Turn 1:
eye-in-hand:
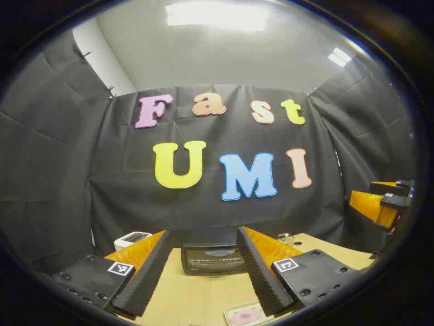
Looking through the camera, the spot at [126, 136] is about 96.0cm away.
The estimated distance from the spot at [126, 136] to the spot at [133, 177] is 40.3cm.
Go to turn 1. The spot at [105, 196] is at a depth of 78.4cm.
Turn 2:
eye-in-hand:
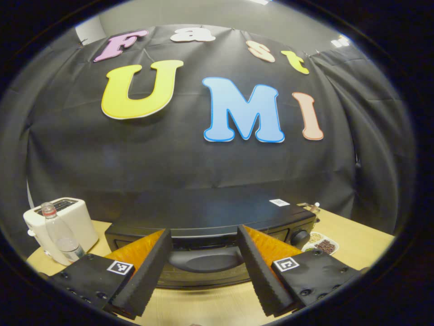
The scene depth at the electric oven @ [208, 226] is 19.1cm.
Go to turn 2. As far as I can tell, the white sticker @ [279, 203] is 28.0cm from the camera.
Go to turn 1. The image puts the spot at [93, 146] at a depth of 83.3cm.
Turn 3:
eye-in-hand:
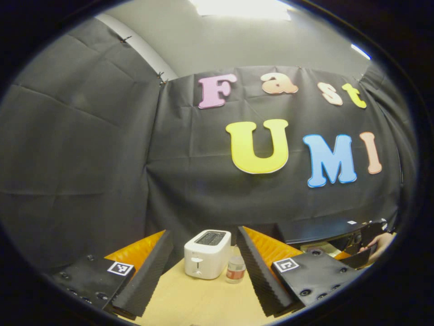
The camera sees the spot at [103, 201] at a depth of 49.9cm.
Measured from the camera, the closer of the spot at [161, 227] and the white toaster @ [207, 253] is the white toaster @ [207, 253].
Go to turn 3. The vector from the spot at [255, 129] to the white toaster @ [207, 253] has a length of 75.1cm.
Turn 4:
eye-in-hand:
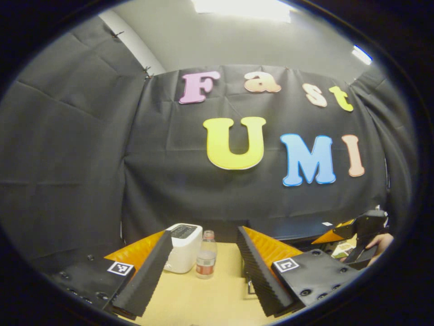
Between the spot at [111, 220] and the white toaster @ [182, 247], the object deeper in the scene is the spot at [111, 220].
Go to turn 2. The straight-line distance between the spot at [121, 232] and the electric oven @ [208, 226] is 12.7cm.
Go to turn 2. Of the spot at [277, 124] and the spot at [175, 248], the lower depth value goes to the spot at [175, 248].
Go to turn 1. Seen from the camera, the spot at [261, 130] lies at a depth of 102.5cm.
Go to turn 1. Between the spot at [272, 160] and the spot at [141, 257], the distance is 98.8cm.
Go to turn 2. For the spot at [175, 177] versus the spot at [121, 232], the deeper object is the spot at [175, 177].
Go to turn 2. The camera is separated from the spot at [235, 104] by 53.8cm.
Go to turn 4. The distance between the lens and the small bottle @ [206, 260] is 36.5cm.
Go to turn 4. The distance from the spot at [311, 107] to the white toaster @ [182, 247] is 114.3cm.
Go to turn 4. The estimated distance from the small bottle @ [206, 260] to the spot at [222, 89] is 110.5cm.
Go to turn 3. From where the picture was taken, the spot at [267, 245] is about 10.0cm away.
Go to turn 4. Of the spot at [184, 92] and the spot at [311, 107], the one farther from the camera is the spot at [184, 92].
